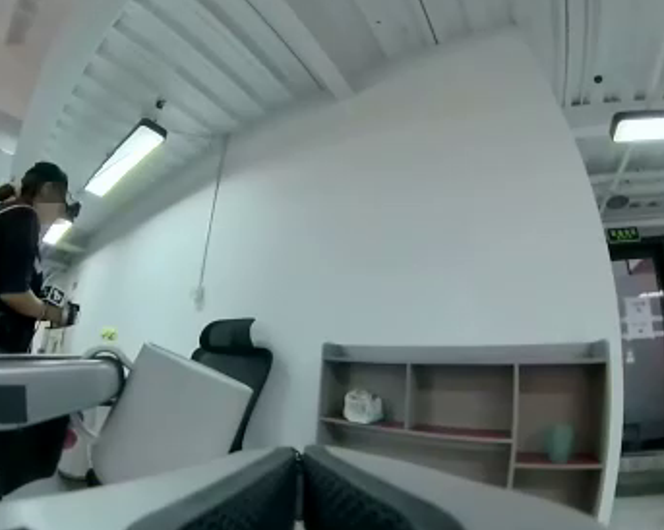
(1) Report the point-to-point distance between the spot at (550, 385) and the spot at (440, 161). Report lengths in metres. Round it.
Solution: 0.9
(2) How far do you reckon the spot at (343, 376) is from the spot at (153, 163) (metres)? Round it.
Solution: 2.5
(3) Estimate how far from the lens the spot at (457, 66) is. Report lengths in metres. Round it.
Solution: 1.3
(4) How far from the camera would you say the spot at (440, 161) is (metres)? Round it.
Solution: 1.2
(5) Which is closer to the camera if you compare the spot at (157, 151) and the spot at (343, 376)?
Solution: spot at (343, 376)
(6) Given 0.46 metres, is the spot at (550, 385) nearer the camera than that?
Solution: no
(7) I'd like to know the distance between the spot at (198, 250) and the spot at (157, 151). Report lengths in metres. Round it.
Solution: 1.1
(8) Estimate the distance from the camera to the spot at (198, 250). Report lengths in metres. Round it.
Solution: 1.8
